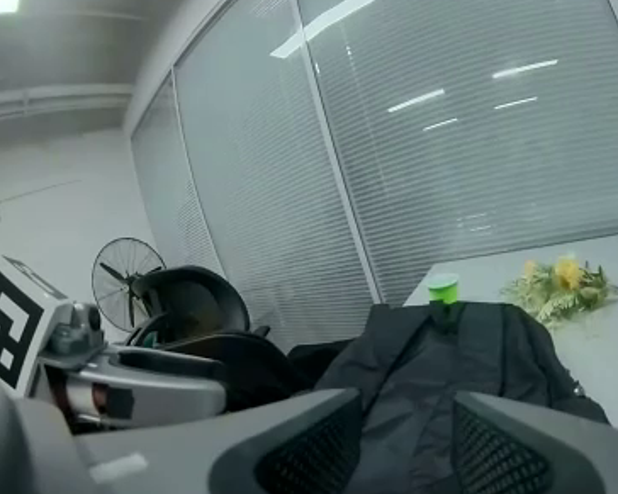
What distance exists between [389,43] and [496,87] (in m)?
0.40

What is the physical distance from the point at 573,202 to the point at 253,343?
2.951 ft

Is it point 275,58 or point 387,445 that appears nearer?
point 387,445

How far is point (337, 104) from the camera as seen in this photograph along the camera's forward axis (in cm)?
94.0

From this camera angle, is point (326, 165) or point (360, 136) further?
point (326, 165)

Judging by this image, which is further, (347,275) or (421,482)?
(347,275)

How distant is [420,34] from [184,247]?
1.98 m

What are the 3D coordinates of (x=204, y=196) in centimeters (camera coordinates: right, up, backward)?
(-65.2, 31.1, -165.6)

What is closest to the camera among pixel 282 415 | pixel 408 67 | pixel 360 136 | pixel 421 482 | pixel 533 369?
pixel 282 415

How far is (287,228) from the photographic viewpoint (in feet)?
4.15

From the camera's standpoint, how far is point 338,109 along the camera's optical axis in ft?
3.08

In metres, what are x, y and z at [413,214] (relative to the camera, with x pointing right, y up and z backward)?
(0.359, 0.120, -0.851)

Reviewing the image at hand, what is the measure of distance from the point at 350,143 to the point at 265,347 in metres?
0.79

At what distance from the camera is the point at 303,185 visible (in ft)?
3.73

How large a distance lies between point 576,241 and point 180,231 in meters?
2.31

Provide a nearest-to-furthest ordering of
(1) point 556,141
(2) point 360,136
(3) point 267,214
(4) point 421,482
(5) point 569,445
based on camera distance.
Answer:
1. (5) point 569,445
2. (4) point 421,482
3. (1) point 556,141
4. (2) point 360,136
5. (3) point 267,214

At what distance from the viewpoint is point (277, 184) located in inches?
48.48

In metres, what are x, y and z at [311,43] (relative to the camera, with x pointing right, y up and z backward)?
(-0.048, 0.824, -0.942)

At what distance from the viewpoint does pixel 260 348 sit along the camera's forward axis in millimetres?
419

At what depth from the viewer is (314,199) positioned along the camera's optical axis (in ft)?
3.65

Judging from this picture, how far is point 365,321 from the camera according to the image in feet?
3.70

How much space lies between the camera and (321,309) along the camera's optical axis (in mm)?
1285

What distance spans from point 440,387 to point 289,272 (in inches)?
44.52
